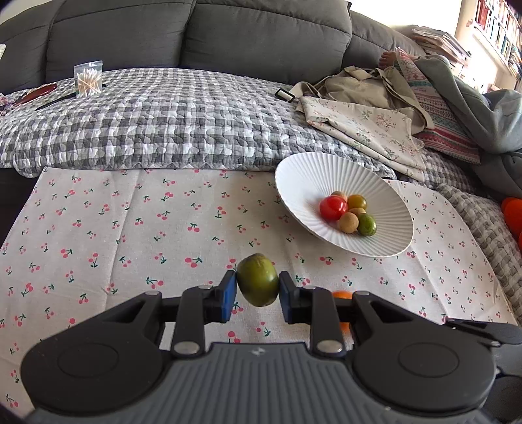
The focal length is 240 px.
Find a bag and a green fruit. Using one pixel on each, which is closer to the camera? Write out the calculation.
Bag: pixel (365, 114), depth: about 54.8 cm
Green fruit: pixel (258, 280), depth: about 14.1 cm
Compare the depths: 14.1 < 54.8
Answer: green fruit
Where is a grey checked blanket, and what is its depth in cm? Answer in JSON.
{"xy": [147, 121], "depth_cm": 33.6}
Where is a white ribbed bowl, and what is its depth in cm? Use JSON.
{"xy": [303, 176], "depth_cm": 35.9}
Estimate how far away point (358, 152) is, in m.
0.44
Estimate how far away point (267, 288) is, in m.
0.14
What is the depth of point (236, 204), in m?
0.32
